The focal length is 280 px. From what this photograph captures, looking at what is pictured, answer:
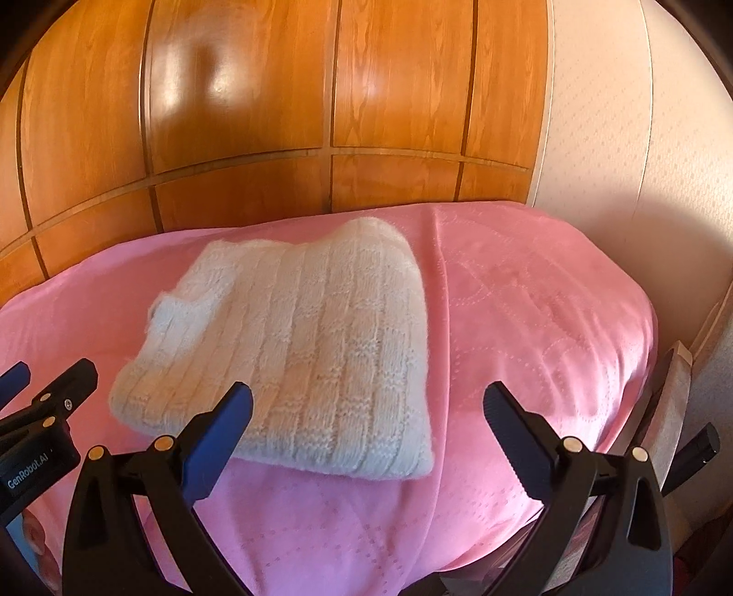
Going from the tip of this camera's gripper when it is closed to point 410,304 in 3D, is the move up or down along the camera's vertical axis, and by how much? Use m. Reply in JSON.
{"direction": "up", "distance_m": 0.038}

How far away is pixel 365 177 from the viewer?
0.649 meters

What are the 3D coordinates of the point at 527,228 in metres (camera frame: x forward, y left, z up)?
(0.583, -0.385, 0.188)

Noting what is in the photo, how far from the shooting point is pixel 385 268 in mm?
235

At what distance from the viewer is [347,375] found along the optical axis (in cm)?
15.7

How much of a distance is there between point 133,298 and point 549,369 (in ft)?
1.738

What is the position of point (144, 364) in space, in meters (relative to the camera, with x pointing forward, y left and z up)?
(0.145, 0.150, -0.039)

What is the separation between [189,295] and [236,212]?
0.436 metres

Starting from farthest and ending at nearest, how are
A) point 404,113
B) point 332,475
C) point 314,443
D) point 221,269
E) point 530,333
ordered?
point 404,113
point 530,333
point 221,269
point 332,475
point 314,443

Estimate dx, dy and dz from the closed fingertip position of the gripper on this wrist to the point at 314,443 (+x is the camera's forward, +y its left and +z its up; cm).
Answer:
(-0.2, 2.7, -3.1)

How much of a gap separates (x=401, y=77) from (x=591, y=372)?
724mm

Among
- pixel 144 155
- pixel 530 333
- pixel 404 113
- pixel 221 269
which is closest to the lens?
pixel 221 269

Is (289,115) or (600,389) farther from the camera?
(289,115)

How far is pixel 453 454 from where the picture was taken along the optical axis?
0.606 feet

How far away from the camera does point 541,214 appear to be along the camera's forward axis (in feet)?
2.246

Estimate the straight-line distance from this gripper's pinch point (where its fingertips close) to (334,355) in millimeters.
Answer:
43

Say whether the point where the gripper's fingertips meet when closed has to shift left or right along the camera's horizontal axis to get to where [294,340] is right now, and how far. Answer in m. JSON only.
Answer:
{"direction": "left", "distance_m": 0.048}

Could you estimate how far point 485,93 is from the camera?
0.631m

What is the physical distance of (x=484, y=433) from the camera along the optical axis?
0.199m

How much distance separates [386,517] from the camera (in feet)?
0.496

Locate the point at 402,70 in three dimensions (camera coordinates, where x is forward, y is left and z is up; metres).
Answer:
(0.519, -0.091, 0.584)

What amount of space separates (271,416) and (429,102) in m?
0.783

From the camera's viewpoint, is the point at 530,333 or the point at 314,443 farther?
the point at 530,333

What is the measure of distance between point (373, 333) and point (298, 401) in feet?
0.215

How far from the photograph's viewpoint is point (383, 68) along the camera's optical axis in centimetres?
50.0

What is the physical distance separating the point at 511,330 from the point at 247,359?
0.909ft

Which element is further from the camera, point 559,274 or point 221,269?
point 559,274
